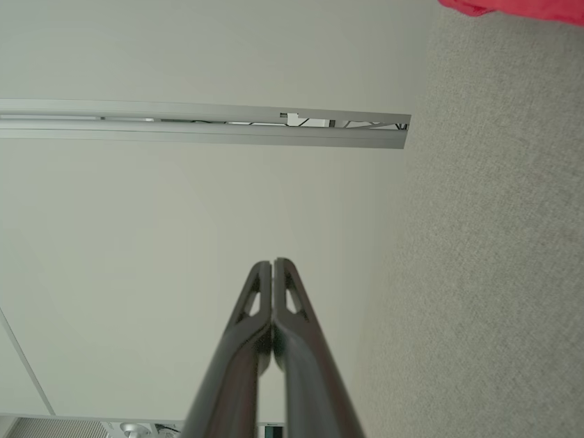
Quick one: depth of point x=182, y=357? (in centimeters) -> 99.6 centimeters.
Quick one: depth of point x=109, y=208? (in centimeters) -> 76.6 centimeters.
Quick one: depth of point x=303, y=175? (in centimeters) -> 75.1 centimeters.
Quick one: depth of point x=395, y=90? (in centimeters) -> 68.3 centimeters.
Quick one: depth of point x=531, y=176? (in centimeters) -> 19.6 centimeters.
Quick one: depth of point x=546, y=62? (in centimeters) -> 19.1 centimeters.
